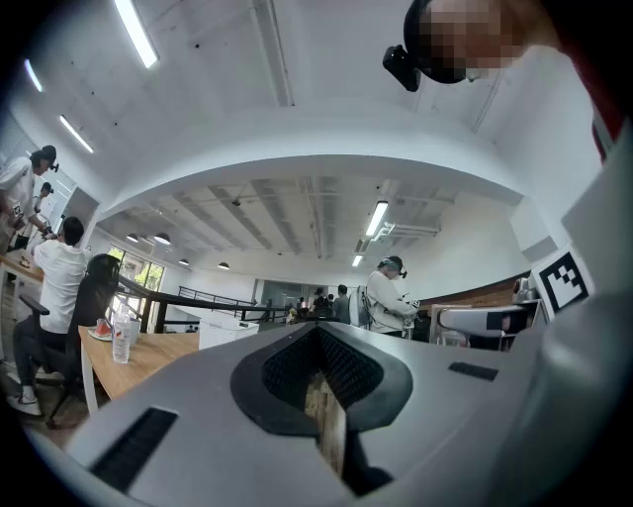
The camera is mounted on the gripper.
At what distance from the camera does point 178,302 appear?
About 3.4 feet.
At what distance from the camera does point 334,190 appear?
About 9.9 feet.
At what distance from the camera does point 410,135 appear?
About 3.1 feet.
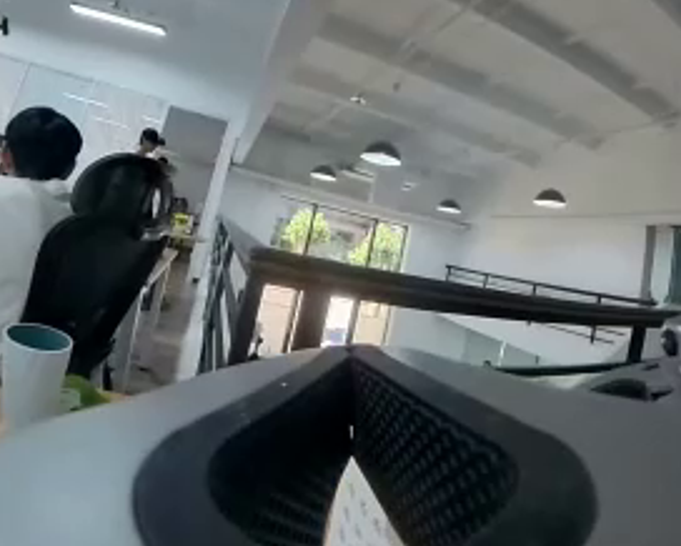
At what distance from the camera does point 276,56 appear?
About 7.1 feet.
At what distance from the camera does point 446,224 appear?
About 23.8 feet.
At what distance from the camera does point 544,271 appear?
About 20.3 feet.
